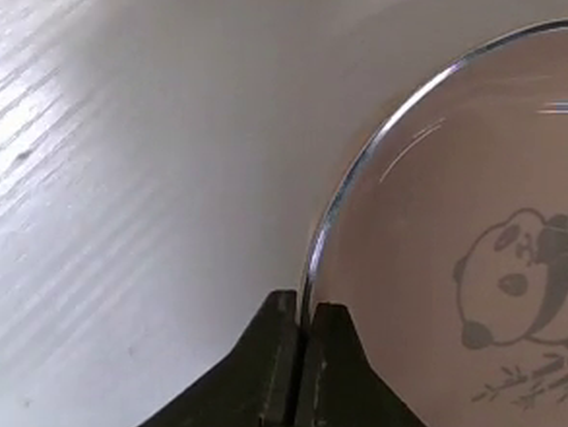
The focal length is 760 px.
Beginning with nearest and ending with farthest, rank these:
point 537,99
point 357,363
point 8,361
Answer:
point 357,363 < point 537,99 < point 8,361

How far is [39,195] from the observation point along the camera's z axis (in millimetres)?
181

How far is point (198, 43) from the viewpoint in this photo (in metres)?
0.176

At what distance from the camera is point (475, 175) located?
0.173 metres

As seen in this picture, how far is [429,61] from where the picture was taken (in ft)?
0.602

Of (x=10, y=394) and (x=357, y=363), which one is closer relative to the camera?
(x=357, y=363)

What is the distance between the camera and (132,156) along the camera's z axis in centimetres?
18.1

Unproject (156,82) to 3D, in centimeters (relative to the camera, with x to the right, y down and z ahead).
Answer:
(-2.9, -3.0, 17.7)

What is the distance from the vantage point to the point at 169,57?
6.92 inches

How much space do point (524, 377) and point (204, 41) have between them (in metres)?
0.114

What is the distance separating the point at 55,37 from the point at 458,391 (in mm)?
126

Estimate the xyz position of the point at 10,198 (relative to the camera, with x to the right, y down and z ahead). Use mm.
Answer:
(-63, -3, 180)

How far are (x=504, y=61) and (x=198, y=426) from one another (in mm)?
115

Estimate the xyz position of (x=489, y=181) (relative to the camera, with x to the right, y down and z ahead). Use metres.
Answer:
(0.048, -0.007, 0.174)

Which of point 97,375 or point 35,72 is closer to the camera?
point 35,72

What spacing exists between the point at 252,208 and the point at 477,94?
60mm

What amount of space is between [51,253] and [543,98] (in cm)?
12.1

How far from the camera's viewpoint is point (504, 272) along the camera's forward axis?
0.593 feet

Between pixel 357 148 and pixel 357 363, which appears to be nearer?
pixel 357 363

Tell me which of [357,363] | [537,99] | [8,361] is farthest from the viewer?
[8,361]

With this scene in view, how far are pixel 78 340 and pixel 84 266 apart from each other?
0.020 metres

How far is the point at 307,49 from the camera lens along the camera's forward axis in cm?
17.9

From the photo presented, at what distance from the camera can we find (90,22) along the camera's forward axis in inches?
6.75
